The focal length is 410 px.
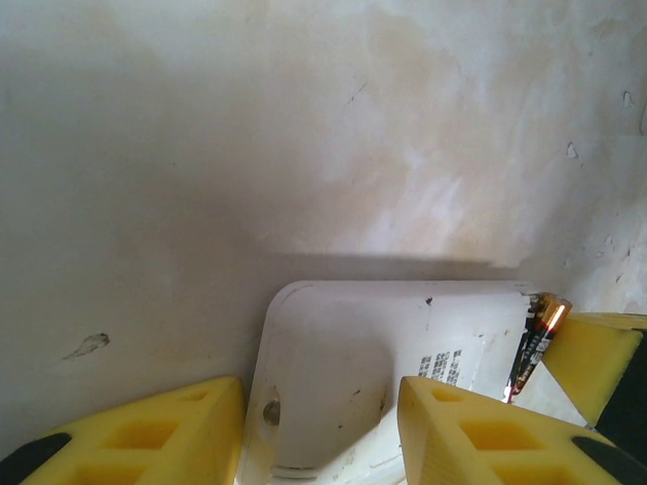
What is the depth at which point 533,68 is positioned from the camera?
0.437 feet

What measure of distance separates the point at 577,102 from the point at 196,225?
0.156 m

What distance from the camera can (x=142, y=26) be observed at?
63 millimetres

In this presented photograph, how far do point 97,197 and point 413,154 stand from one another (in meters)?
0.076

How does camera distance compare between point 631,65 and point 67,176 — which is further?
point 631,65

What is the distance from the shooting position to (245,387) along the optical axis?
9.3 centimetres

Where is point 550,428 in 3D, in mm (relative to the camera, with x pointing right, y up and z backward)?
(38, -31, -67)

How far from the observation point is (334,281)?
101 millimetres

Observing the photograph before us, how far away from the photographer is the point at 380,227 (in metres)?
0.107

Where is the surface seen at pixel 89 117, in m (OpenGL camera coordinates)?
(-0.036, 0.019, -0.062)

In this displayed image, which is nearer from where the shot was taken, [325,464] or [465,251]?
[325,464]

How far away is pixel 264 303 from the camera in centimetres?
9.0

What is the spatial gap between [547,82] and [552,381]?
15.9cm

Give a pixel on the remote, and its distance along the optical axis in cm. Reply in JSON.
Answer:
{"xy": [344, 337], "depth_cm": 8.3}

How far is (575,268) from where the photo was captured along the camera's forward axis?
198 millimetres

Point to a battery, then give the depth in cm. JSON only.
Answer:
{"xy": [536, 341], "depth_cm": 14.4}

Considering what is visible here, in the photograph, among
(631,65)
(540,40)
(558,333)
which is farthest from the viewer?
(631,65)

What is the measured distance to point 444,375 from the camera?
0.110 m

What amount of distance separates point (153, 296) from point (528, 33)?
0.132 m
